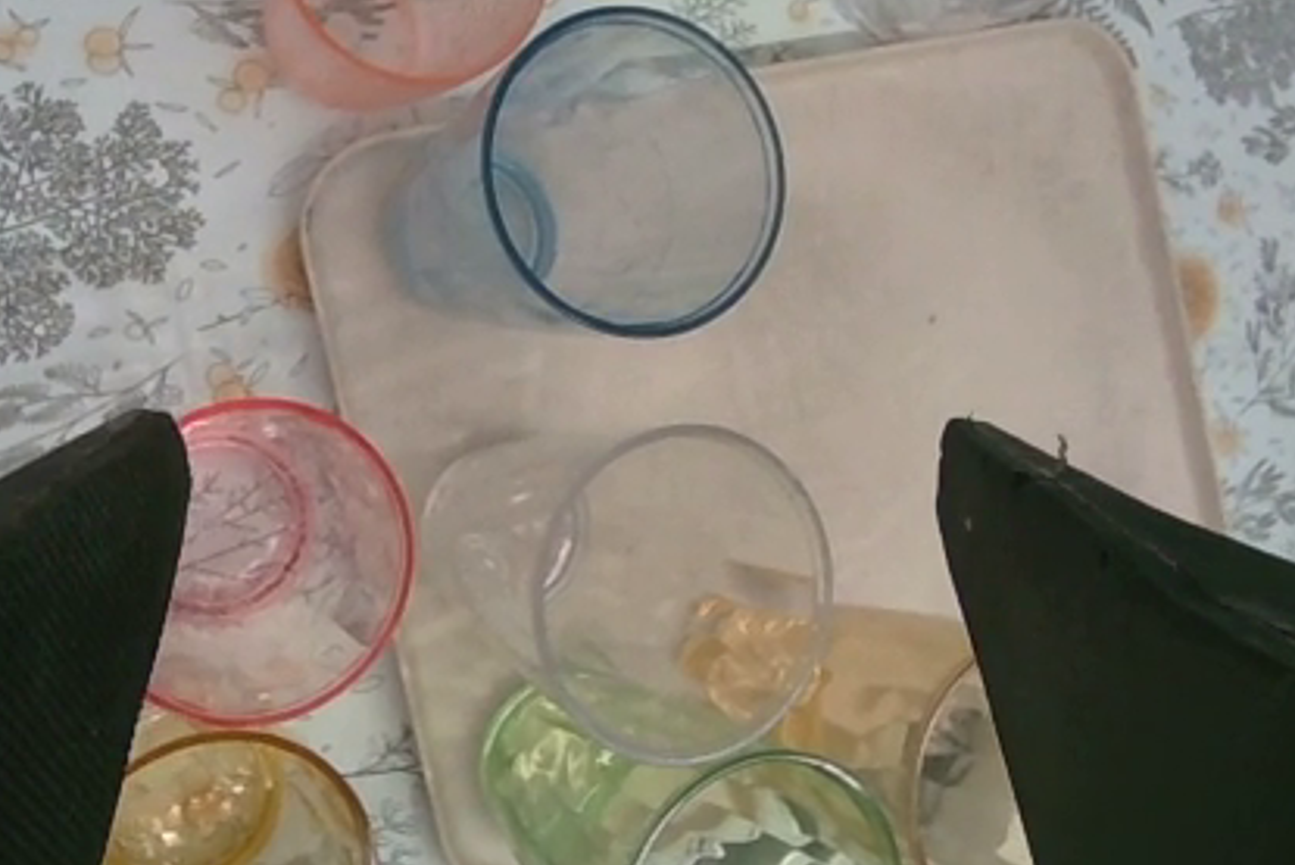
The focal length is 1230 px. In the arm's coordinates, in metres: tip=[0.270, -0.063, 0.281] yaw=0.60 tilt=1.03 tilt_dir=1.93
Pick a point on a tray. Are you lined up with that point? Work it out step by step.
Tray: at (972, 266)
Where the gripper would land if lowered vertically: (293, 428)
Offset right in the picture ≈ 0.295 m
Offset up in the picture ≈ 0.067 m
Picture right, in the arm's axes = (cos(yaw), sin(yaw)) = (cos(0.60), sin(0.60)) = (0.825, 0.565)
Picture up, in the arm's axes = (-sin(yaw), cos(yaw)) = (-0.565, 0.825)
Move = offset right × picture right + offset up × picture up = 0.295 × (0.825, 0.565) + 0.067 × (-0.565, 0.825) = (0.206, 0.222) m
Goal = tip + move = (0.270, -0.063) + (0.206, 0.222) = (0.476, 0.159) m
Distance to move = √(0.206² + 0.222²) = 0.303 m
Lined up (within 0.02 m)? 0.303 ≥ 0.02, so no
